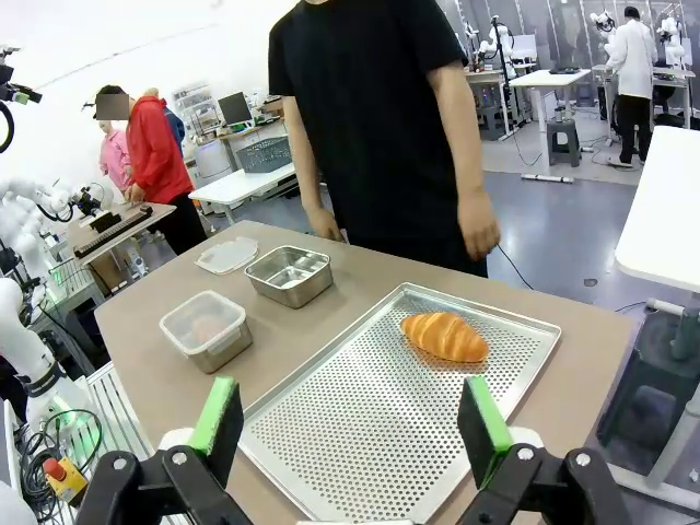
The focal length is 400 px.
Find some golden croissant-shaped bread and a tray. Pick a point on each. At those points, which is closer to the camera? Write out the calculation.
Golden croissant-shaped bread: pixel (443, 334), depth ≈ 52.7 cm
Tray: pixel (353, 436), depth ≈ 46.9 cm
Comparison: 46.9 < 52.7
Closer to the camera: tray
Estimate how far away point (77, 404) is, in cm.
81.5
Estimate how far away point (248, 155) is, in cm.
190.2
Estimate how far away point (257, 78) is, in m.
4.390
